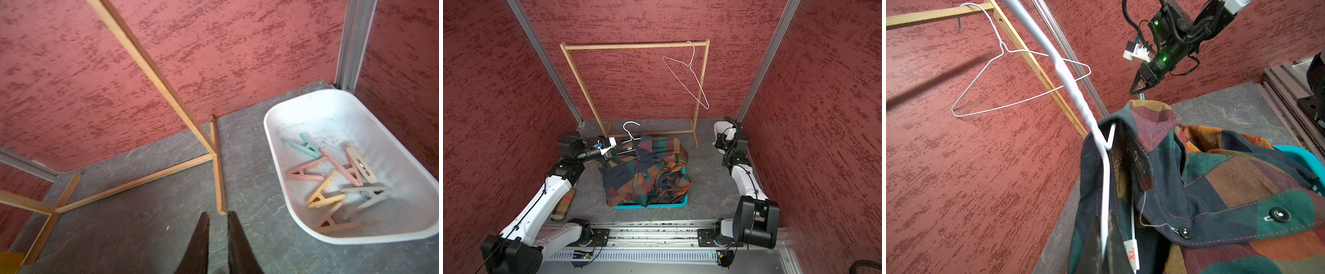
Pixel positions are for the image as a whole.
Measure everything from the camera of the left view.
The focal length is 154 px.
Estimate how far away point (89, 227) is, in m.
0.449
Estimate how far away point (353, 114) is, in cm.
28.0
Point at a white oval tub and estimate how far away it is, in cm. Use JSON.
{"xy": [332, 111], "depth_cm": 32.5}
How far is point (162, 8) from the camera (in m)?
0.301
